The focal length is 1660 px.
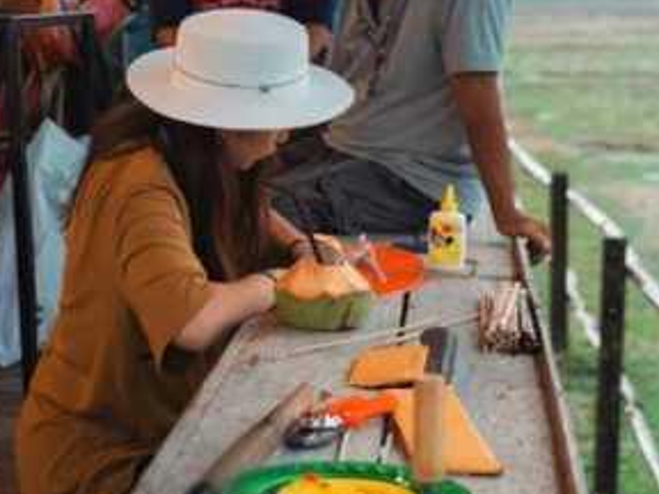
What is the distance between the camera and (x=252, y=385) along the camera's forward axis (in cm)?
201

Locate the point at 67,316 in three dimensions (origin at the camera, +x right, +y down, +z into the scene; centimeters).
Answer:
(-34, 9, 219)

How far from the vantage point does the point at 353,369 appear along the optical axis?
2.05 m

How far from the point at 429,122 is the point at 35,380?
1263mm

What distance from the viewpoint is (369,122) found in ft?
10.9

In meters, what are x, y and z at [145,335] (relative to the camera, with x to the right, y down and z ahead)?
(-0.23, 0.11, 2.10)

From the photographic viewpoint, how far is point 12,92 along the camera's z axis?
357cm

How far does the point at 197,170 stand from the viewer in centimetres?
220

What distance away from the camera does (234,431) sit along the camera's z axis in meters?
1.81

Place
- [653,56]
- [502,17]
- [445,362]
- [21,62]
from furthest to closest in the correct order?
[653,56] > [21,62] > [502,17] > [445,362]

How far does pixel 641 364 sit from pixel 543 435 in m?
11.6

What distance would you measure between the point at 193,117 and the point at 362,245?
677 millimetres

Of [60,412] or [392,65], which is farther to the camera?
[392,65]

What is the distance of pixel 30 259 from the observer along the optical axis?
3.64 m

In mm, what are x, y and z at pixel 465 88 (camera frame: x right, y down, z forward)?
(258, -301, 3124)

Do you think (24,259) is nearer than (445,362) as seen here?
No

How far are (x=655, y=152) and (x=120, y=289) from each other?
17.7 m

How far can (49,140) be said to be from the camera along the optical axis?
13.2ft

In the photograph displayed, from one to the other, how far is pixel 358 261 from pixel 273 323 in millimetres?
373

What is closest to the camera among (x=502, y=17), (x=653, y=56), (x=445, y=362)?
(x=445, y=362)

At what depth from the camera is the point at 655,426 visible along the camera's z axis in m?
11.4

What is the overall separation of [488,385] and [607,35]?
10.3m

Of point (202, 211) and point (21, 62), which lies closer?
point (202, 211)
